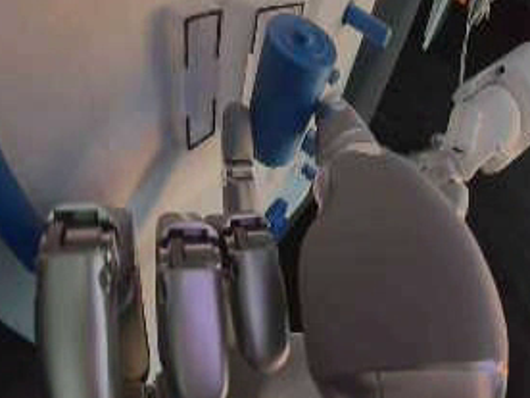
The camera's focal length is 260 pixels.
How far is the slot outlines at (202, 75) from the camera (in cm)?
11.1
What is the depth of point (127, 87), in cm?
9.1
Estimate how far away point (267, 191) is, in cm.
29.0
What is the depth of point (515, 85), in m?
0.270
